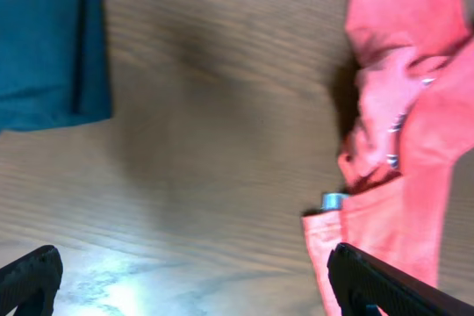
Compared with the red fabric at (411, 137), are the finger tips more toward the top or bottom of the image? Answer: Bottom.
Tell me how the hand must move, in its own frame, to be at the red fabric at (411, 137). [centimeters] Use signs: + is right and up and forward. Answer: (24.3, -4.7, 22.7)
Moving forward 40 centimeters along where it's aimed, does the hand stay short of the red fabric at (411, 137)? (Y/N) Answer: N.
